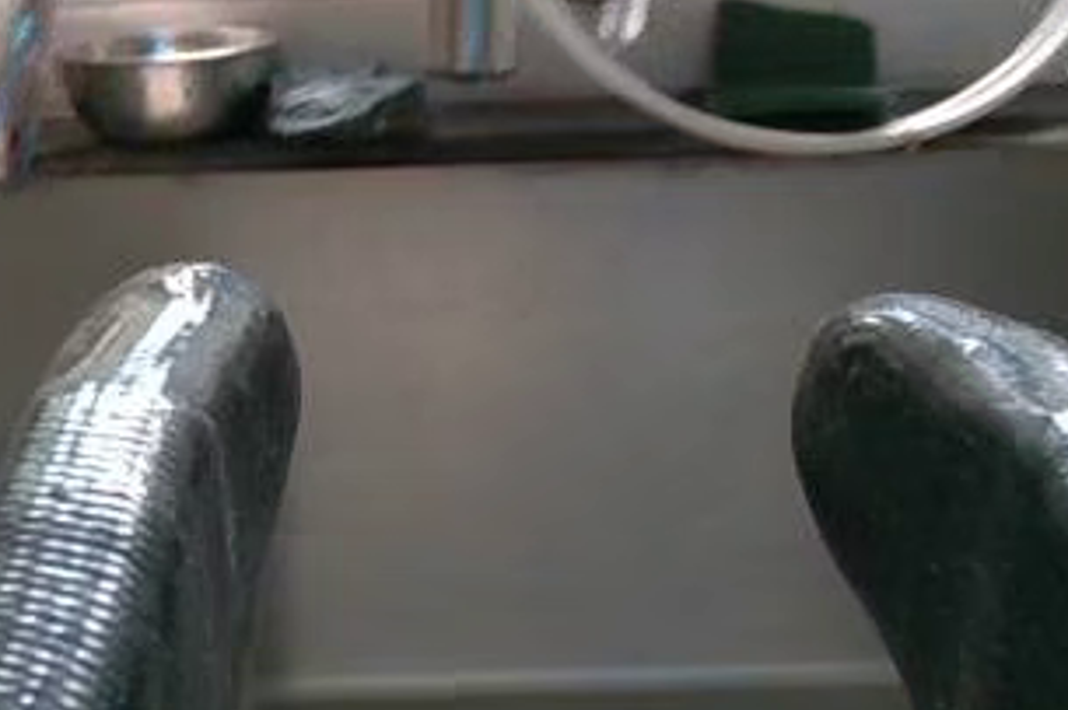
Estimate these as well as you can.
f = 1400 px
The small steel bowl at (162, 82) is approximately 7 centimeters in width.
The distance from the camera to the small steel bowl at (162, 82) comes out to 50 centimeters.
